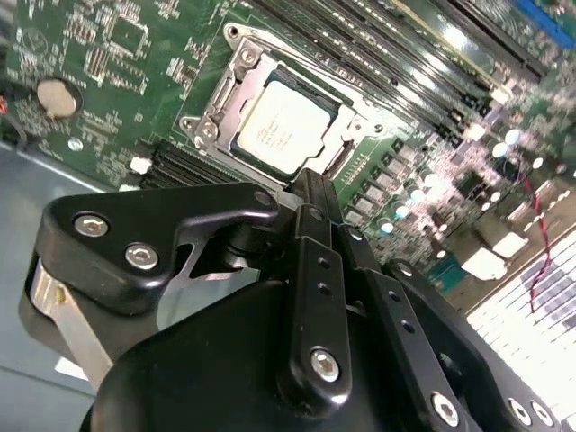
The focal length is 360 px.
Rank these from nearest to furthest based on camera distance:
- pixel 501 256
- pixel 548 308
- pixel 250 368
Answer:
1. pixel 250 368
2. pixel 548 308
3. pixel 501 256

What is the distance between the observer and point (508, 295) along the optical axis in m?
0.214

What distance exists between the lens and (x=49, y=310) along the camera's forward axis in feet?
0.248

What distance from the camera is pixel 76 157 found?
215 millimetres

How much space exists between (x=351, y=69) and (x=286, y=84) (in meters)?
0.035

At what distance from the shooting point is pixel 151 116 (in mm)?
202

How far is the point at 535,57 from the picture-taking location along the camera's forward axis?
18.5 cm

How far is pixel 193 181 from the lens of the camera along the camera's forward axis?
220 mm

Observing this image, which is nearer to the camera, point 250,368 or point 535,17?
point 250,368

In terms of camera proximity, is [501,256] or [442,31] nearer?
[442,31]

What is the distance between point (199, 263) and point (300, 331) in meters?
0.048

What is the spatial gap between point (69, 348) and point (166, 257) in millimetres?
31

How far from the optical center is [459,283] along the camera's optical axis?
24.8 centimetres

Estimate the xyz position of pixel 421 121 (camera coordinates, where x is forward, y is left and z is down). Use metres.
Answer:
(0.201, -0.076, -0.052)

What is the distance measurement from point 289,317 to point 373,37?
0.517 feet

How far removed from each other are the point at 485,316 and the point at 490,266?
3.1 cm

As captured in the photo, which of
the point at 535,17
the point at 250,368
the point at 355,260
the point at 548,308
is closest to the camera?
the point at 250,368

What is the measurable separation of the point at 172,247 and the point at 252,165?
0.139m

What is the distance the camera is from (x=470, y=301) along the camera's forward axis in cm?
23.5

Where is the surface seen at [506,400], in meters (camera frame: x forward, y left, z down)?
(0.077, -0.048, 0.041)

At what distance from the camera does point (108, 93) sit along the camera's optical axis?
19.5cm

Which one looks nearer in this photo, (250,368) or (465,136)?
(250,368)

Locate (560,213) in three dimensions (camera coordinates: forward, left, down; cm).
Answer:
(20.7, -16.1, 0.0)
